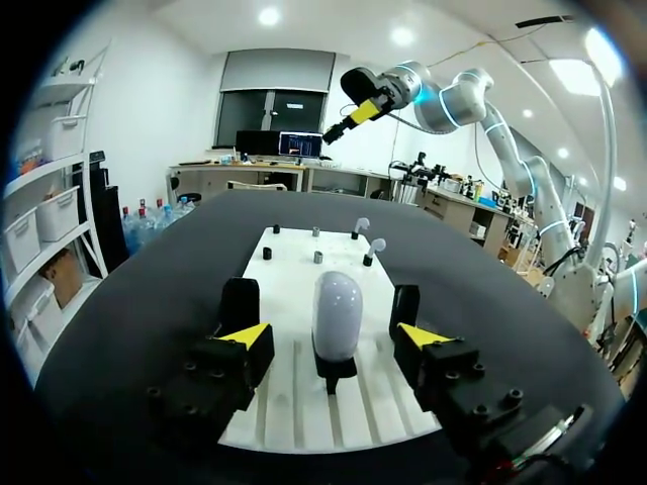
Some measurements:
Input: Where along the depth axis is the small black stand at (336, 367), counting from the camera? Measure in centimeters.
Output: 10.0 centimeters.
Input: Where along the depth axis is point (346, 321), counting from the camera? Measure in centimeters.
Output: 10.0 centimeters.
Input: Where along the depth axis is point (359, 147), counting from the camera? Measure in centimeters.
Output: 266.6 centimeters.
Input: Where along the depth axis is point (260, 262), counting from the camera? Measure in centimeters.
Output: 23.3 centimeters.
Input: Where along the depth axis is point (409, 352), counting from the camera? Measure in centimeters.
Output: 8.6 centimeters.
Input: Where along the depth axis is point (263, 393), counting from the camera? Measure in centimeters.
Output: 9.6 centimeters.
